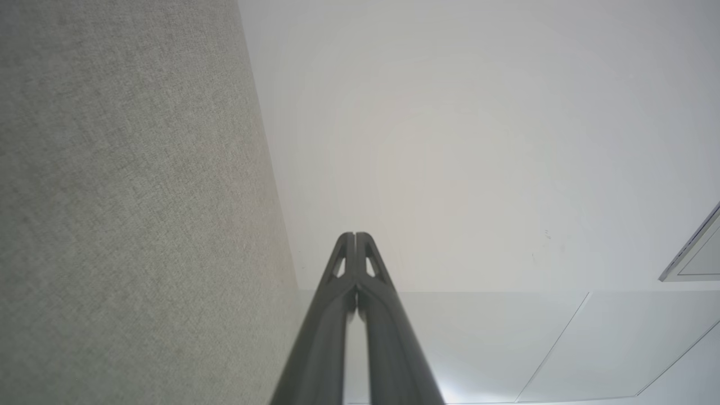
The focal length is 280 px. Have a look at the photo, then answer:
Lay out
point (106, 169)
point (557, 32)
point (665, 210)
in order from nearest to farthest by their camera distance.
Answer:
1. point (106, 169)
2. point (557, 32)
3. point (665, 210)

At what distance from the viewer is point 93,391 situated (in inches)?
5.04

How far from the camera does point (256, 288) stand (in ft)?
1.071

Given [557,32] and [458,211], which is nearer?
[557,32]

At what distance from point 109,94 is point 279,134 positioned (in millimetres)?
306

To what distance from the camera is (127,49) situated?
146 millimetres

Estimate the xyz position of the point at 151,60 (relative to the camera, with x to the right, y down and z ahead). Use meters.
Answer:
(-0.128, -0.095, 0.162)

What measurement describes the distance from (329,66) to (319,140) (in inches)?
4.27

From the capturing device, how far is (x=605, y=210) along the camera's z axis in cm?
47.1

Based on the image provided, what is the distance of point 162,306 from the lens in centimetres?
17.3

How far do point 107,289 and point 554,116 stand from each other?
52.9 centimetres

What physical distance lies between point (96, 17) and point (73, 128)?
0.196 ft

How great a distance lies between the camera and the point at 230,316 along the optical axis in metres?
0.257

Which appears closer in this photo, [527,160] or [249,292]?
[249,292]

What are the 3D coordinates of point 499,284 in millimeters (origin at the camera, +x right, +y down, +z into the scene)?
(290, 144, 568)

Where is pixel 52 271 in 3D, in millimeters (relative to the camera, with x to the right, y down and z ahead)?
(-132, 24, 111)

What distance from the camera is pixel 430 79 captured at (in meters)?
0.386

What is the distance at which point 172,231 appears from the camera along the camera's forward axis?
0.595ft

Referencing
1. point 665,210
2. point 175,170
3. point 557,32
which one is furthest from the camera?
point 665,210

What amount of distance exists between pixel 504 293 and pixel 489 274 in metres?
0.081

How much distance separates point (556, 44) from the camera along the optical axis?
0.355m

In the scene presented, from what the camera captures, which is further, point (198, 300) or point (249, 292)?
point (249, 292)

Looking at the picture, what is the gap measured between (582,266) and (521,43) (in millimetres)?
440
